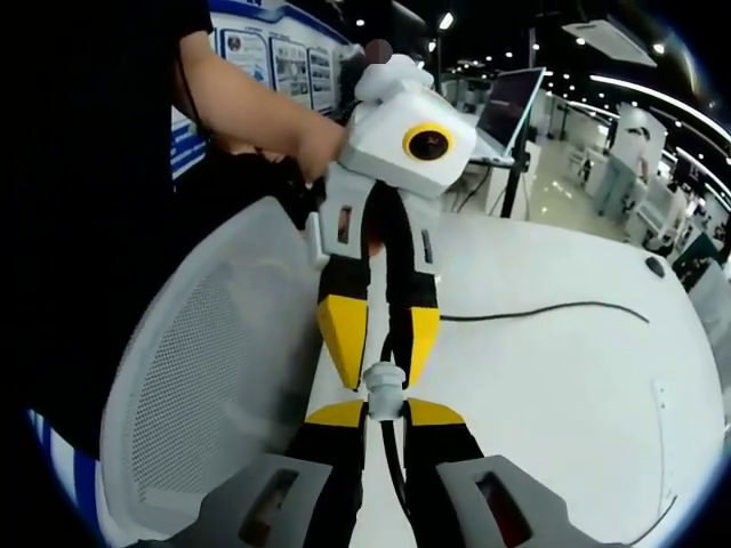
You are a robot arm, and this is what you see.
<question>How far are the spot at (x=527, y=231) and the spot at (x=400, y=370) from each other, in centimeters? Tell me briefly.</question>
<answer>Roughly 52.0 cm.</answer>
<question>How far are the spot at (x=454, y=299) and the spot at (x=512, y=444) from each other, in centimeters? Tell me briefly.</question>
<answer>Roughly 22.3 cm.</answer>
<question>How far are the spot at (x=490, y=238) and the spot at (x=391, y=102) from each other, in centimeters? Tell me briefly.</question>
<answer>Roughly 42.7 cm.</answer>
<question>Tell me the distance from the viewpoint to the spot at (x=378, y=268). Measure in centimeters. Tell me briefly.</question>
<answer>Somewhere near 40.1 cm.</answer>
